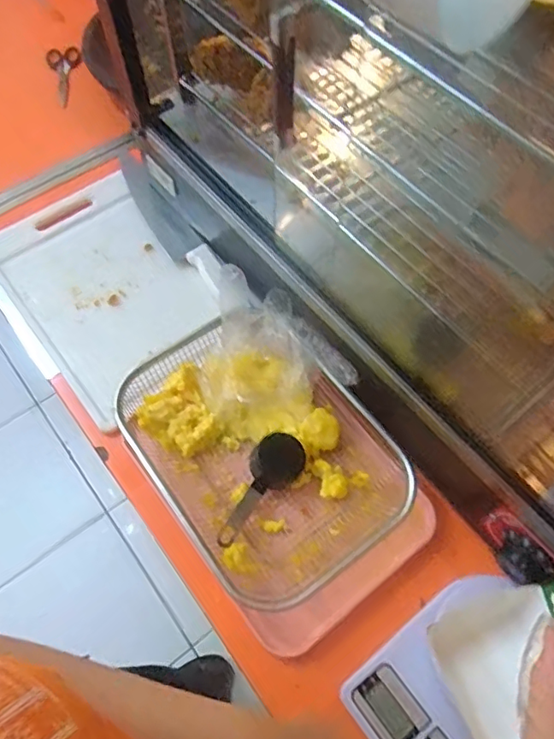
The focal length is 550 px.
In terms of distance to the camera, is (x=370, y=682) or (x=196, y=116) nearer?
(x=370, y=682)

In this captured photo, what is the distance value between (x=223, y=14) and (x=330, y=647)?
67.4cm

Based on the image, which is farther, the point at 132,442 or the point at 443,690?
the point at 132,442

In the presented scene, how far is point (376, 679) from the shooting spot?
0.49 metres

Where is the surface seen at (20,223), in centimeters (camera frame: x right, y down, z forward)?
(-35.6, -20.3, 76.7)

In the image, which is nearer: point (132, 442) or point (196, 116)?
point (132, 442)

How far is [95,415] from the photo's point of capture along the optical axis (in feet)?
2.41

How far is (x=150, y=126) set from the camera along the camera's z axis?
0.71 metres

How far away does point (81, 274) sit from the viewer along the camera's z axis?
736mm

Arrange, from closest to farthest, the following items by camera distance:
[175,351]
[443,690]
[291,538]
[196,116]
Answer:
[443,690]
[291,538]
[175,351]
[196,116]

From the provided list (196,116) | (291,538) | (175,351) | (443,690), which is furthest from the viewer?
(196,116)

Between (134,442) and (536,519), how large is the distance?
1.313ft

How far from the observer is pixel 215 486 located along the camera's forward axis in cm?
59.8

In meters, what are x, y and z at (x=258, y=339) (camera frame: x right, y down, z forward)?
(-0.020, -0.032, 0.586)

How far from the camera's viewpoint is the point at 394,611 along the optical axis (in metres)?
0.54

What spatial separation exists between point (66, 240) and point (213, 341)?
29.2cm

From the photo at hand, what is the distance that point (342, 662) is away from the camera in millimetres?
521

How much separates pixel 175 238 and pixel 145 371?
22.6cm

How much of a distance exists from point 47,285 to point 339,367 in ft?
1.39

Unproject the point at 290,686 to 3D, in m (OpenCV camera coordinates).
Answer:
(0.012, 0.294, 0.511)

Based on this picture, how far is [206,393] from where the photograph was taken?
57.1cm

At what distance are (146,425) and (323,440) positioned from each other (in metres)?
0.19

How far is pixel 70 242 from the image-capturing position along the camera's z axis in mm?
757
